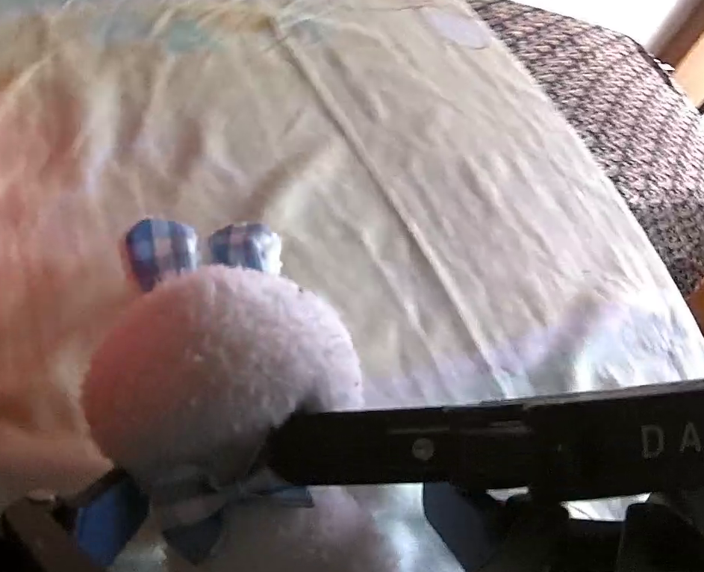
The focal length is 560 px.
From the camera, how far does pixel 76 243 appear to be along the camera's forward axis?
21.5cm

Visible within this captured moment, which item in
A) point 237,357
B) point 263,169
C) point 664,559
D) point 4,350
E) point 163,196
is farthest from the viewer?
point 263,169

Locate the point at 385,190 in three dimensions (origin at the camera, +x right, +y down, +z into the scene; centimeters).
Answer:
(1.8, -5.1, 29.2)

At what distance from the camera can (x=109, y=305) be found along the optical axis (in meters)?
0.206

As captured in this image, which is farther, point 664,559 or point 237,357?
point 237,357

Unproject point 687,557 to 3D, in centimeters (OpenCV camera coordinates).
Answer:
(5.7, 4.3, 7.2)

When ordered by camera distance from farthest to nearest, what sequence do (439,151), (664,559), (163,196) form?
(439,151), (163,196), (664,559)

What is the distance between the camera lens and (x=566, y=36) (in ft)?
2.778

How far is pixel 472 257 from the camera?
0.943ft

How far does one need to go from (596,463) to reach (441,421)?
0.034 metres

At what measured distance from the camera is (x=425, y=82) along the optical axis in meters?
0.366

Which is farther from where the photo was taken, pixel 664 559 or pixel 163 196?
pixel 163 196

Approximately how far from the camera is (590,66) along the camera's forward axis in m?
0.814

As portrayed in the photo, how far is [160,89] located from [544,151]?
25.6 cm

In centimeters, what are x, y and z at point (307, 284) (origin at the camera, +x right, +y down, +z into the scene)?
(-1.9, -0.1, 24.3)

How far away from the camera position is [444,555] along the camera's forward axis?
19.3 cm

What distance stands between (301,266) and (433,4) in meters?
0.329

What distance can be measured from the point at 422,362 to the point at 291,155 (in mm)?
126

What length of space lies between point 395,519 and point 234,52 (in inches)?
10.92

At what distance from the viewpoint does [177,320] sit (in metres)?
0.110

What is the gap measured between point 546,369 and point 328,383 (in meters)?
0.176

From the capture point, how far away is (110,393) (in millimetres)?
107

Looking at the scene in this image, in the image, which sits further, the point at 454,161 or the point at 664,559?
the point at 454,161
